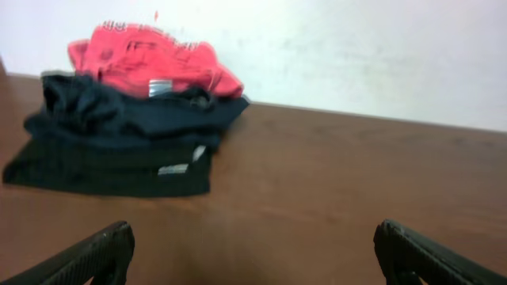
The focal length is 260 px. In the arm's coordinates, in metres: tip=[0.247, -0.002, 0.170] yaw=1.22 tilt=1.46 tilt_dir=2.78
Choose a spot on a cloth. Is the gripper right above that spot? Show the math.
Cloth: pixel (129, 55)
Going straight down, the gripper lands: below the picture
Offset right in the picture ≈ -0.192 m
Offset up in the picture ≈ 0.347 m
Picture right, in the arm's axes = (cos(yaw), sin(yaw)) = (cos(1.22), sin(1.22)) = (0.344, 0.939)
Picture up, in the arm's axes = (-sin(yaw), cos(yaw)) = (-0.939, 0.344)
Move = offset right × picture right + offset up × picture up = -0.192 × (0.344, 0.939) + 0.347 × (-0.939, 0.344) = (-0.392, -0.061) m
New position = tip + move = (0.247, -0.002) + (-0.392, -0.061) = (-0.145, -0.063) m
Distance to move = √((-0.392)² + (-0.061)²) = 0.397 m
Lined up (within 0.02 m)? 0.397 ≥ 0.02, so no
